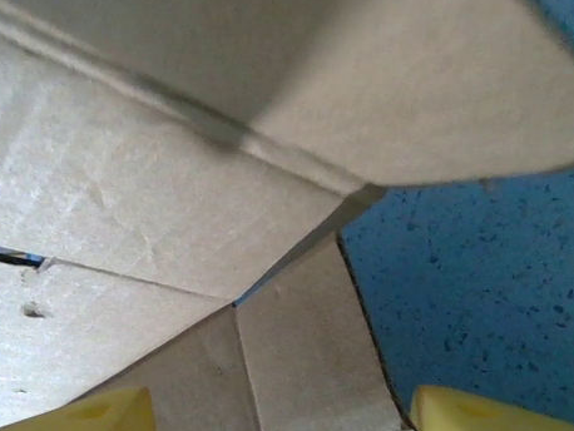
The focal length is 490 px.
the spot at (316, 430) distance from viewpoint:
11 centimetres.
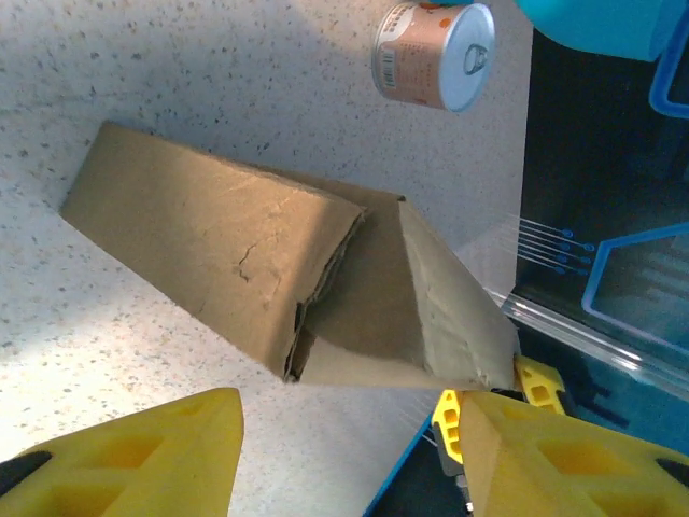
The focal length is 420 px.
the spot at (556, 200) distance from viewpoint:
69 centimetres.
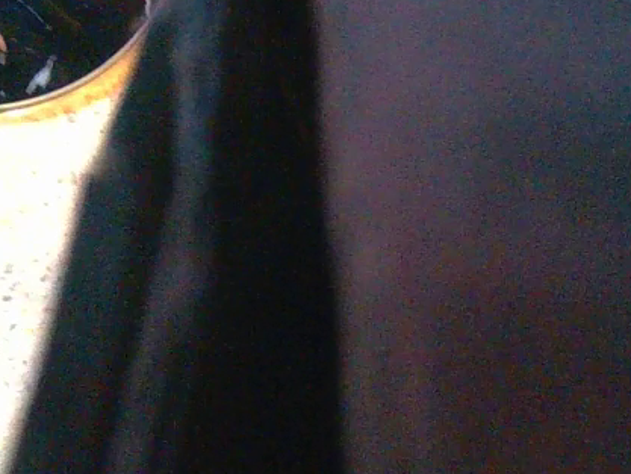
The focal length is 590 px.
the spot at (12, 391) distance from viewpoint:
24 centimetres.
